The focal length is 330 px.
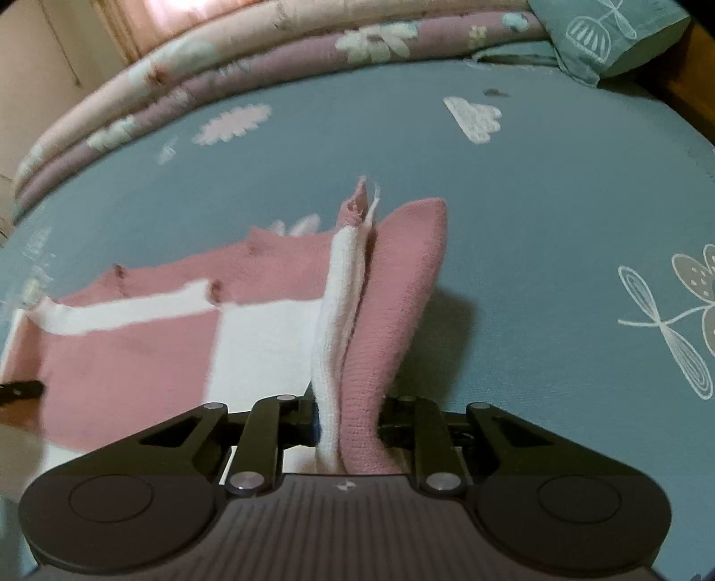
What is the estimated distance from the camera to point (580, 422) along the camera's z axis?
0.457 ft

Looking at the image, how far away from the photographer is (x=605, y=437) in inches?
5.09

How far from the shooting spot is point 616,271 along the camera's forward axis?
184 mm

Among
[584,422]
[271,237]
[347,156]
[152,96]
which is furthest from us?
[152,96]

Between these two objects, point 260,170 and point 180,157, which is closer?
point 260,170

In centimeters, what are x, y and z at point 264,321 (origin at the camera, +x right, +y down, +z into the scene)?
(-5.0, 0.9, 19.5)

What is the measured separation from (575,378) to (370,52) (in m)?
0.659

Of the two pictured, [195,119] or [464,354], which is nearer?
[464,354]

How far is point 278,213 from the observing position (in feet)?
0.955

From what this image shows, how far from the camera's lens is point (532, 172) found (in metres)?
0.259

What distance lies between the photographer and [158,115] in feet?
2.032

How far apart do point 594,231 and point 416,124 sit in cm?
23.7

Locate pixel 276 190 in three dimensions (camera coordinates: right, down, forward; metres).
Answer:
(-0.071, -0.116, 0.316)

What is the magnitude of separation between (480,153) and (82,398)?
42.5 cm

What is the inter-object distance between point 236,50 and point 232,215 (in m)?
0.521

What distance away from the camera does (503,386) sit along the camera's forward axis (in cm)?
16.4

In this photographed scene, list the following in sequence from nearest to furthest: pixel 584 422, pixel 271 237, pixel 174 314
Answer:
1. pixel 584 422
2. pixel 174 314
3. pixel 271 237

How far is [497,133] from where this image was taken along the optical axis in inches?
12.06

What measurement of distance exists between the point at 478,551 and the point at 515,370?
149mm

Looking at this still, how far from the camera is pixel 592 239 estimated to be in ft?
0.669

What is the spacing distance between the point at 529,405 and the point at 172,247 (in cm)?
33.5

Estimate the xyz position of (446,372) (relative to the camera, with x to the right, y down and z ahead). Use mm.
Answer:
(55, 37, 176)

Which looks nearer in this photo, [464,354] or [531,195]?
[464,354]
